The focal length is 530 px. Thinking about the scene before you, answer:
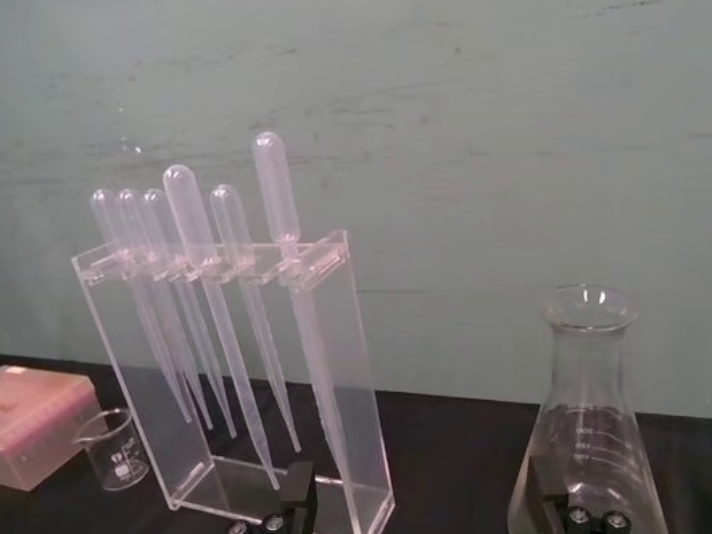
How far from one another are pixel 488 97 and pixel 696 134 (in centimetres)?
21.1

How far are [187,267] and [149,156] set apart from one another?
1.937ft

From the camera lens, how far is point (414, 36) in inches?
23.15

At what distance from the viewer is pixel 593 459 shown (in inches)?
9.13

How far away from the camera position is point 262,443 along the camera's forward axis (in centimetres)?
31.7

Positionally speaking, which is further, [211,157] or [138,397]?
[211,157]

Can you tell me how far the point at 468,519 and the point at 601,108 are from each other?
428 mm

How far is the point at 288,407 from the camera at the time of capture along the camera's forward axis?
1.399 ft

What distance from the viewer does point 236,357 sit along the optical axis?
11.57 inches

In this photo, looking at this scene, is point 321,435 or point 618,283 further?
point 618,283

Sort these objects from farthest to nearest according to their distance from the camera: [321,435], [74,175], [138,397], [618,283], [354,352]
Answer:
[74,175], [618,283], [321,435], [138,397], [354,352]

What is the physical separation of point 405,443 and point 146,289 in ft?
0.690

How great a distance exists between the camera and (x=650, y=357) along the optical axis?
1.985ft

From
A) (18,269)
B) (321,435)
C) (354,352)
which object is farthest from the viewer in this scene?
(18,269)

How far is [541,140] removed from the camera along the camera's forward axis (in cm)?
56.8

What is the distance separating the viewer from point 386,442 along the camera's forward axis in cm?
39.2

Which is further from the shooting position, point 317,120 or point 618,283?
point 317,120

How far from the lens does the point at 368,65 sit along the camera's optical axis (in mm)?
622

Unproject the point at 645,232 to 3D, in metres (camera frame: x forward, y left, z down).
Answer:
(0.556, -0.315, -0.037)

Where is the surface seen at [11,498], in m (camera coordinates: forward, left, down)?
(0.410, 0.263, 0.178)

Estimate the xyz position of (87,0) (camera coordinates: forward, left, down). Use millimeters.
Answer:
(751, 361, -359)

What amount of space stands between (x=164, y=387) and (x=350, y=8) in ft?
1.525

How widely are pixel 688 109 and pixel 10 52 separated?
928 mm
